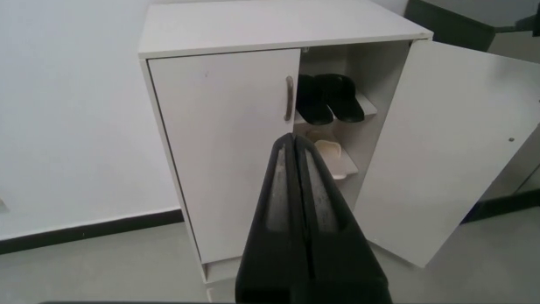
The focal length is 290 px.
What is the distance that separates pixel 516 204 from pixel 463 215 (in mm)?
867

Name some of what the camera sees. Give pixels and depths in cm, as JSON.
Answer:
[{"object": "cabinet", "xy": [220, 152], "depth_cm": 60.1}]

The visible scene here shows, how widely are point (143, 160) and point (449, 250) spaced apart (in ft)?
3.91

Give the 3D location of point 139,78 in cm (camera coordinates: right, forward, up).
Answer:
(-34.2, 75.4, 19.2)

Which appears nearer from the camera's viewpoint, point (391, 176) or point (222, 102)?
point (222, 102)

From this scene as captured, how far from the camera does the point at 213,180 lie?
646 millimetres

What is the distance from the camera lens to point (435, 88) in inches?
23.60

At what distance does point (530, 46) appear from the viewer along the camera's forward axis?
660 millimetres

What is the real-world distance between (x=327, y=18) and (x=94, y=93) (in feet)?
2.02

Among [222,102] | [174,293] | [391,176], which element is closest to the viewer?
[222,102]

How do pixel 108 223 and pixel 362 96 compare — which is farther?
pixel 108 223

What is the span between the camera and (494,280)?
3.505ft

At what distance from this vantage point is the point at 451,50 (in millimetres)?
545

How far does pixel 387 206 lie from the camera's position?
0.84 m

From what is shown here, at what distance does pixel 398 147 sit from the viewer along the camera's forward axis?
0.72m

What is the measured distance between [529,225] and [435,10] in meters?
1.09

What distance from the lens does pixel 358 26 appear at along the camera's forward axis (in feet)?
1.85

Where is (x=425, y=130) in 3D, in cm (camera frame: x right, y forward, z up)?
(35.8, 66.0, 4.8)
